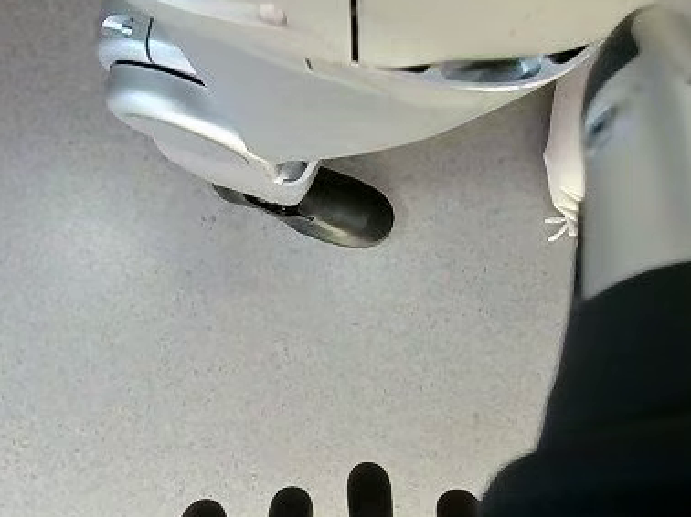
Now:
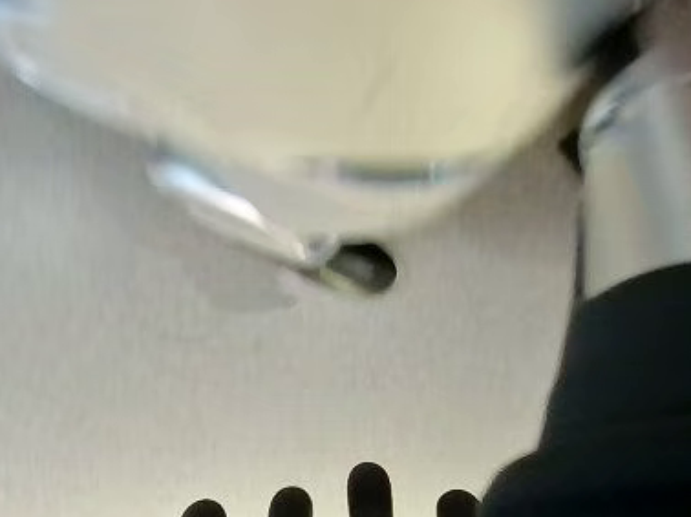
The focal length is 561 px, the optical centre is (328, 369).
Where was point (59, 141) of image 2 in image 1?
[278, 241]
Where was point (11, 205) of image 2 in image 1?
[225, 301]
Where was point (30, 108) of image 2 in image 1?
[253, 211]
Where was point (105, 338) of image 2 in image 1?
[303, 425]
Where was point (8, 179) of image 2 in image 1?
[224, 277]
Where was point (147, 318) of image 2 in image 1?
[346, 406]
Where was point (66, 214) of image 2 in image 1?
[278, 309]
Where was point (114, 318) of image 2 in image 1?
[314, 406]
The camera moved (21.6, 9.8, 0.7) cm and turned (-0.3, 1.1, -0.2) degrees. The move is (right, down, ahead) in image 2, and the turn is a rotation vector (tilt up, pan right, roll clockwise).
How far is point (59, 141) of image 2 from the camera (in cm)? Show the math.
In image 1: (278, 241)
Lens distortion: small
Without the rotation = (278, 241) rotated by (0.3, -1.1, 0.2) degrees = (268, 237)
Shift in x = 268 - 59 = 209 px
Pixels from centre = 268 - 328 = -60 px
Depth = (focal length × move right - pixels from centre × move ahead) / shift = (561 × 21.6 - (-60) × 0.7) / 209 = (12117.6 - (-42)) / 209 = 12159.6 / 209 = 58.2 cm
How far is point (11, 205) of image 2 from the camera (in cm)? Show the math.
In image 1: (225, 301)
Lens distortion: small
Without the rotation = (225, 301) rotated by (0.3, -1.1, 0.2) degrees = (214, 297)
Shift in x = 214 - 11 = 203 px
Pixels from centre = 214 - 328 = -114 px
Depth = (focal length × move right - pixels from centre × move ahead) / shift = (561 × 21.6 - (-114) × 0.7) / 203 = (12117.6 - (-79.8)) / 203 = 12197.4 / 203 = 60.1 cm
